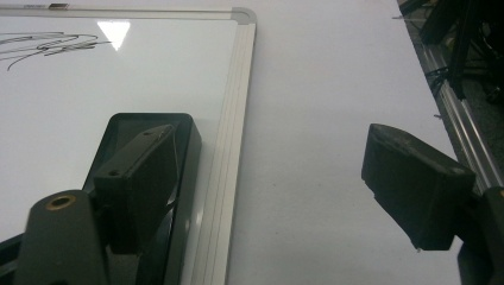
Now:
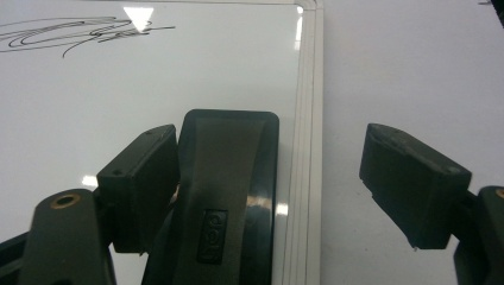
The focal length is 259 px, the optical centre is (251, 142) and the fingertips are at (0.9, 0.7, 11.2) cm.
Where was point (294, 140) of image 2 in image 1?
[217, 139]
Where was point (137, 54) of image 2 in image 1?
[81, 66]
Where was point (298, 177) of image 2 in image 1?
[217, 174]
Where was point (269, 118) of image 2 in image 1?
[183, 118]
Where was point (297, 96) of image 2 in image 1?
[224, 100]
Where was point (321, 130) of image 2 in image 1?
[241, 129]
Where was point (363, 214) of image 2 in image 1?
[277, 202]
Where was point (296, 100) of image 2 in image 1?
[223, 104]
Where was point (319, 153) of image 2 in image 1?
[237, 150]
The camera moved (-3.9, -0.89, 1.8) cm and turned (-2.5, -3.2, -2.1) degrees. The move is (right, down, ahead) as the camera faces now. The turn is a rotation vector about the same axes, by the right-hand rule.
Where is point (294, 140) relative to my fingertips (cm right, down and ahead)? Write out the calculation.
Same point in image 1: (217, 139)
Lens distortion: small
Corrected for the turn = (217, 139) rotated by (2.5, 3.2, 2.1) degrees = (232, 127)
Shift in x = 232 − 294 = -62 px
Pixels from centre = 232 − 251 = -19 px
Depth = (focal length × move right − pixels from centre × move ahead) / shift = (259 × (-3.9) − (-19) × 1.8) / (-62) = (-1010.1 − (-34.2)) / (-62) = -975.9 / (-62) = 15.7 cm
Right of the camera = (x − centre x) × depth / focal length = (294 − 251) × 15.7 / 259 = 2.6 cm
Down from the camera = (y − centre y) × depth / focal length = (140 − 142) × 15.7 / 259 = -0.1 cm
Offset = (right, down, depth) − fingertips = (2.6, -0.1, 15.7) − (0.9, 0.7, 11.2) = (1.7, -0.8, 4.5) cm
If I closed now, would that point be between the fingertips? no
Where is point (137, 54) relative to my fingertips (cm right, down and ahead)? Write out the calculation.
Same point in image 1: (81, 66)
Lens distortion: small
Corrected for the turn = (81, 66) rotated by (2.5, 3.2, 2.1) degrees = (102, 51)
Shift in x = 102 − 137 = -35 px
Pixels from centre = 102 − 251 = -149 px
Depth = (focal length × move right − pixels from centre × move ahead) / shift = (259 × (-3.9) − (-149) × 1.8) / (-35) = (-1010.1 − (-268.2)) / (-35) = -741.9 / (-35) = 21.2 cm
Right of the camera = (x − centre x) × depth / focal length = (137 − 251) × 21.2 / 259 = -9.3 cm
Down from the camera = (y − centre y) × depth / focal length = (54 − 142) × 21.2 / 259 = -7.2 cm
Offset = (right, down, depth) − fingertips = (-9.3, -7.2, 21.2) − (0.9, 0.7, 11.2) = (-10.2, -7.9, 10.0) cm
If I closed now, would that point be between the fingertips? no
